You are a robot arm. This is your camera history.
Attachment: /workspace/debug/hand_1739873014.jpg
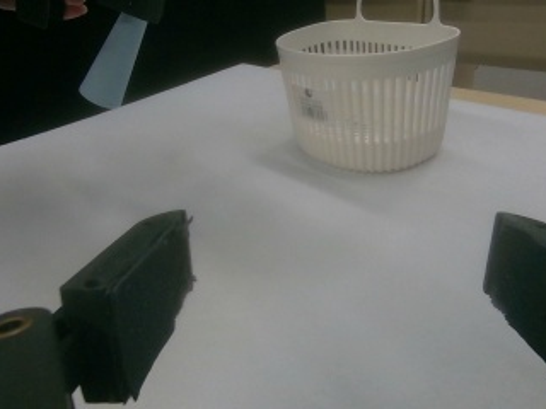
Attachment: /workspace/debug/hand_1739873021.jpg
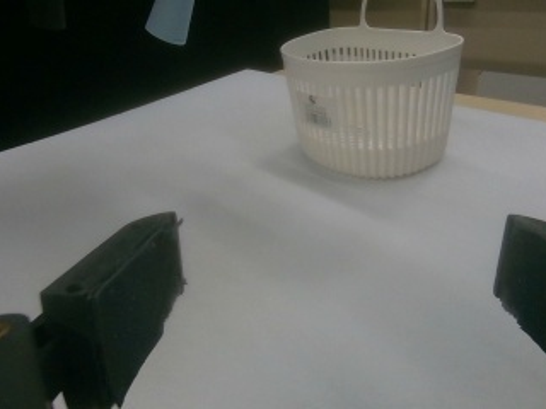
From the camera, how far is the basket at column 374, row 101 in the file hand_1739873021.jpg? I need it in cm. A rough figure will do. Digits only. 28
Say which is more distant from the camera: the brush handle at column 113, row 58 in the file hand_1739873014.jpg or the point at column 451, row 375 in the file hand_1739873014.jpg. brush handle at column 113, row 58 in the file hand_1739873014.jpg
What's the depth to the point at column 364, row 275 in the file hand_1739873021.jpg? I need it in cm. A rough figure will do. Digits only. 23
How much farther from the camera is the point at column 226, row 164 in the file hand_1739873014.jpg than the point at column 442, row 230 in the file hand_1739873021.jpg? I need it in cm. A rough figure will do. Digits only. 11
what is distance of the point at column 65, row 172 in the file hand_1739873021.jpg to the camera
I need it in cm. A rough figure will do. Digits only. 41
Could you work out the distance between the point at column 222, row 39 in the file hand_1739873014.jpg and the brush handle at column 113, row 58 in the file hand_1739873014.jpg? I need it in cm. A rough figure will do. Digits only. 52
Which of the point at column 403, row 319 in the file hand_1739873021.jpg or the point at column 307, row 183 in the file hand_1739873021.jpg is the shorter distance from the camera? point at column 403, row 319 in the file hand_1739873021.jpg
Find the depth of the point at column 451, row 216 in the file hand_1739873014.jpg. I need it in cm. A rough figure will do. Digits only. 26
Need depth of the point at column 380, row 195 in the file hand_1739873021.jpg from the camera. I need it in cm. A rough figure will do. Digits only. 30
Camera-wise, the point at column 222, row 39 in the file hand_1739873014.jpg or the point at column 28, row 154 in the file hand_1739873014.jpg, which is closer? point at column 28, row 154 in the file hand_1739873014.jpg
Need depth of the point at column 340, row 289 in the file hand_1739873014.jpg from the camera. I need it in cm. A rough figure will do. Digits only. 22
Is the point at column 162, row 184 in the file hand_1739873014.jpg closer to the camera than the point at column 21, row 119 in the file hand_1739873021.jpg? Yes
